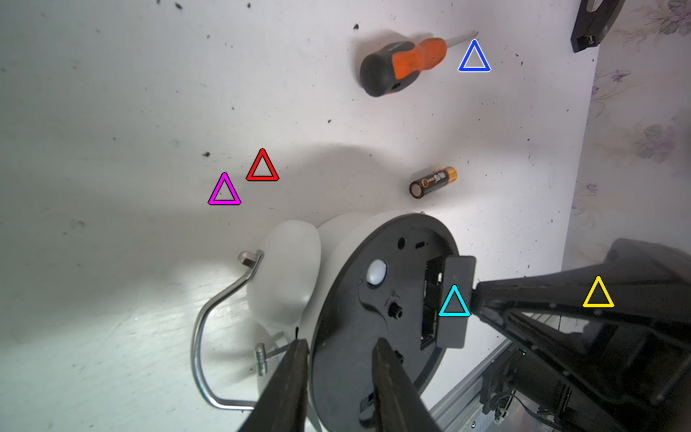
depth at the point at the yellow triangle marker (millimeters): 120
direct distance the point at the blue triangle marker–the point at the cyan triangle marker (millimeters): 216
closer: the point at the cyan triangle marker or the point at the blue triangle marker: point at the cyan triangle marker
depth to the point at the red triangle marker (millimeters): 129
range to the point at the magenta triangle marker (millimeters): 121
